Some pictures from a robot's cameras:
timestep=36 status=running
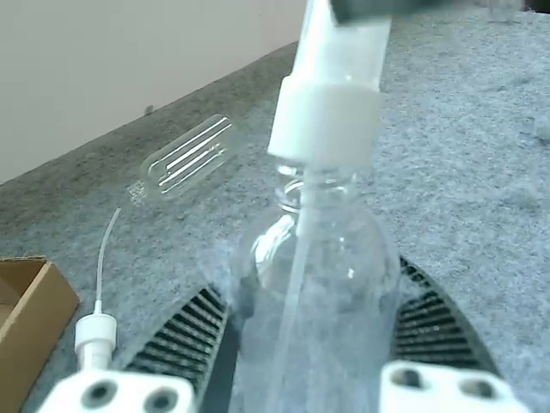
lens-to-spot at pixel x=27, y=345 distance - 22 centimetres
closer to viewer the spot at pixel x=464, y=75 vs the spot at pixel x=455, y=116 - The spot at pixel x=455, y=116
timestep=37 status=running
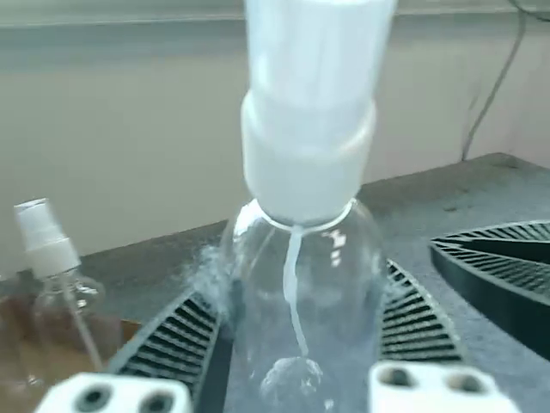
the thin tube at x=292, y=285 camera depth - 10 centimetres
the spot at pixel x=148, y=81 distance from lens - 42 centimetres
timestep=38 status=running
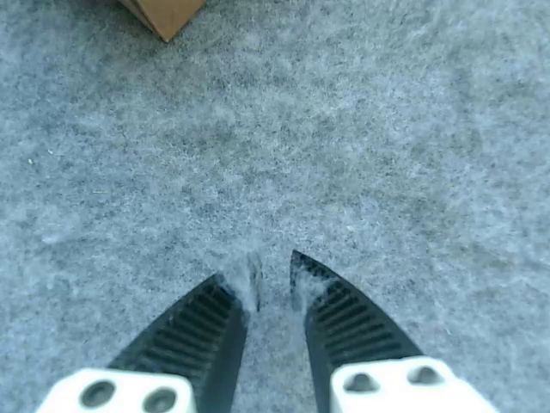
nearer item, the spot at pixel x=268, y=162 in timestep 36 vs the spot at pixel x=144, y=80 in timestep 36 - The spot at pixel x=268, y=162 in timestep 36
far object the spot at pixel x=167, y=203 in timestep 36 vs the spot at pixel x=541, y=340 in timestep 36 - The spot at pixel x=167, y=203 in timestep 36
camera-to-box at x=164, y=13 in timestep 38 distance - 13 centimetres
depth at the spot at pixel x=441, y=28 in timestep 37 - 55 centimetres
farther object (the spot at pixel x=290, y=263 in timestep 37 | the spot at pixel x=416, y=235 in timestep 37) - The spot at pixel x=416, y=235 in timestep 37
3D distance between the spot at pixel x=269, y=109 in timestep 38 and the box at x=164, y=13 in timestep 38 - 5 centimetres
